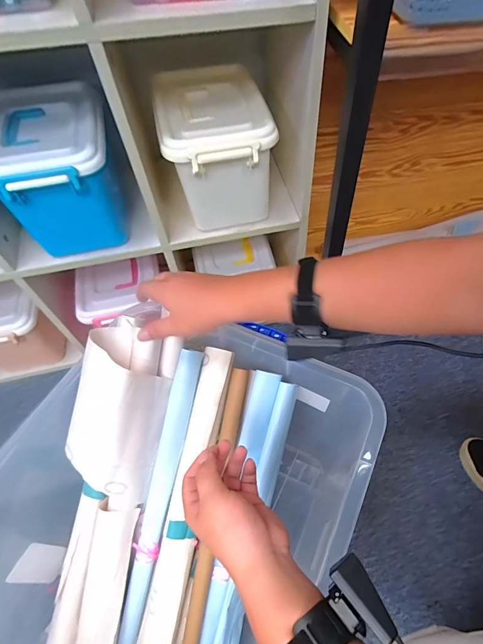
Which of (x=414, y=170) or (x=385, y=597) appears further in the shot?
(x=414, y=170)

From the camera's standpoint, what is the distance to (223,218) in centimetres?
76.6

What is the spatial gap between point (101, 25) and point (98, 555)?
27.94 inches

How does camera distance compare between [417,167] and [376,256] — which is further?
[417,167]

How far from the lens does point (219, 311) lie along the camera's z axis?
16.92 inches

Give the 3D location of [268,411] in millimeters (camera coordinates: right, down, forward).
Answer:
(49, 154, 546)

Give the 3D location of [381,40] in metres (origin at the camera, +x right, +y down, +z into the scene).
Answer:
(0.185, -0.344, 0.481)

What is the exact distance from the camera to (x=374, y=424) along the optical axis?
45.8 cm

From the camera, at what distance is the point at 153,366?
1.794ft

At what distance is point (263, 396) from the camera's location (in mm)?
549

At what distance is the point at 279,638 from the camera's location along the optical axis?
0.759ft

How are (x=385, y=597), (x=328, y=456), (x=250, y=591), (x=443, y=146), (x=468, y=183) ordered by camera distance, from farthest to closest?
1. (x=468, y=183)
2. (x=443, y=146)
3. (x=328, y=456)
4. (x=385, y=597)
5. (x=250, y=591)

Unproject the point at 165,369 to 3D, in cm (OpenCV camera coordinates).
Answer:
(-11.3, 8.6, 56.2)

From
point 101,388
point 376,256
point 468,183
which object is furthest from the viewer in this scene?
point 468,183

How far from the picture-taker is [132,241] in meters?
0.790

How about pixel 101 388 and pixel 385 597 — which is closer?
pixel 101 388

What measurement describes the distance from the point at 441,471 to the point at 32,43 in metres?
1.018

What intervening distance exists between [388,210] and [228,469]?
942 mm

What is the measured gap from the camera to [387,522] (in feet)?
2.233

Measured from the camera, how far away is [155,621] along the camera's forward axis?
496 mm

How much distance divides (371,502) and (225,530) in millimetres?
584

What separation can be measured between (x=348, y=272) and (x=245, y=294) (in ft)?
0.404

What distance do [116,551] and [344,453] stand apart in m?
0.508
